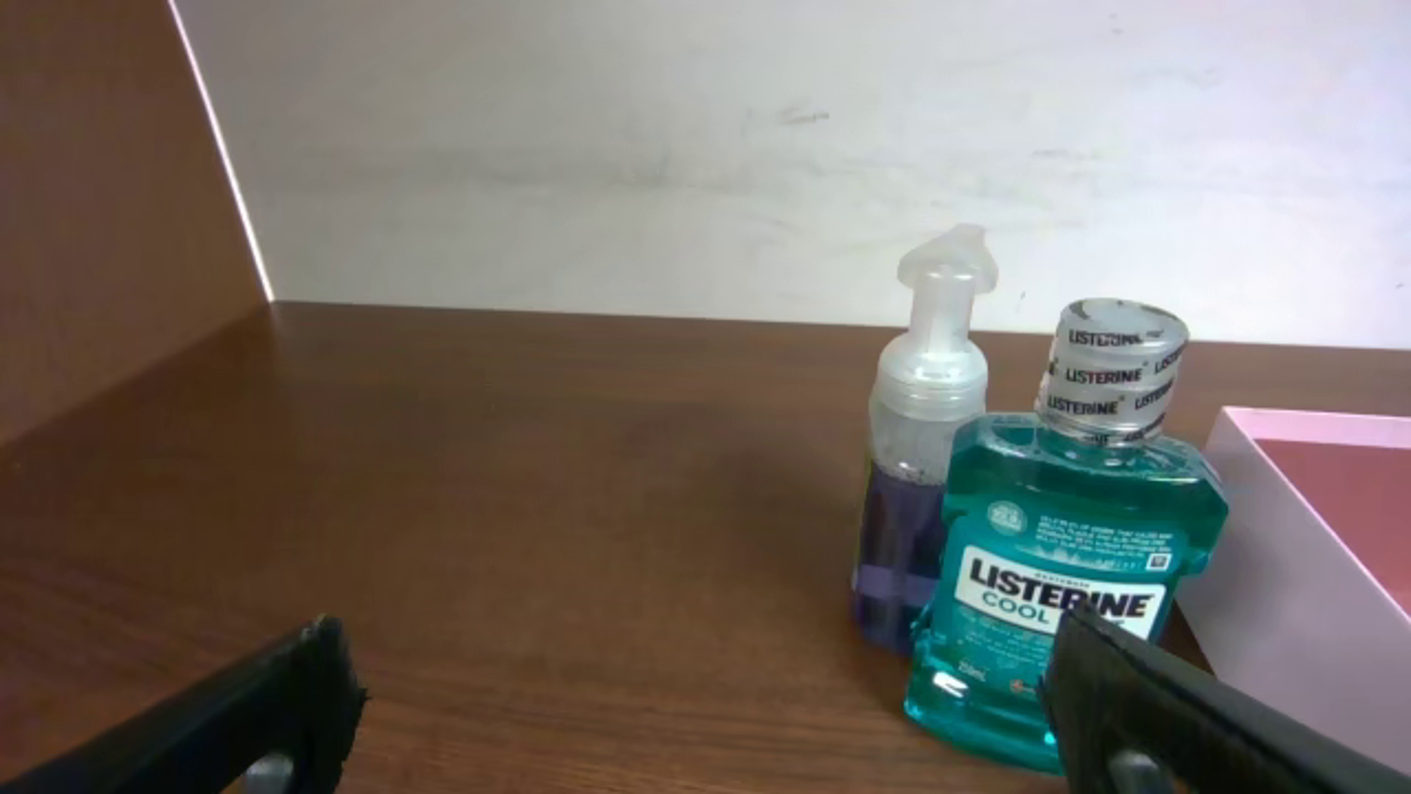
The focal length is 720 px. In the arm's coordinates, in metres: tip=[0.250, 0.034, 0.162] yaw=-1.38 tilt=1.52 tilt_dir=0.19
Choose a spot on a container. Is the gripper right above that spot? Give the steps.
Container: at (1323, 530)
Where the gripper would land: below the picture
Error right in the picture ~ 0.206 m
Error up in the picture ~ 0.119 m
Picture right, in the arm's axes = (cos(yaw), sin(yaw)) = (cos(-1.38), sin(-1.38)) = (0.190, -0.982)
Picture up, in the arm's axes = (-sin(yaw), cos(yaw)) = (0.982, 0.190)
Move = error right * picture right + error up * picture up = 0.206 * (0.190, -0.982) + 0.119 * (0.982, 0.190) = (0.156, -0.180) m
Target = tip + move = (0.250, 0.034) + (0.156, -0.180) = (0.406, -0.146) m
Length of the move = sqrt(0.156**2 + (-0.180)**2) = 0.238 m
Lined up (within 0.02 m)? 0.238 >= 0.02, so no
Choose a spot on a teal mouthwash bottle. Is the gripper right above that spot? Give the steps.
Teal mouthwash bottle: at (1070, 561)
Where the gripper would land: below the picture
Error right in the picture ~ 0.110 m
Error up in the picture ~ 0.098 m
Picture right, in the arm's axes = (cos(yaw), sin(yaw)) = (cos(-1.38), sin(-1.38)) = (0.190, -0.982)
Picture up, in the arm's axes = (-sin(yaw), cos(yaw)) = (0.982, 0.190)
Move = error right * picture right + error up * picture up = 0.110 * (0.190, -0.982) + 0.098 * (0.982, 0.190) = (0.117, -0.089) m
Target = tip + move = (0.250, 0.034) + (0.117, -0.089) = (0.367, -0.055) m
Length of the move = sqrt(0.117**2 + (-0.089)**2) = 0.147 m
Lined up (within 0.02 m)? 0.147 >= 0.02, so no
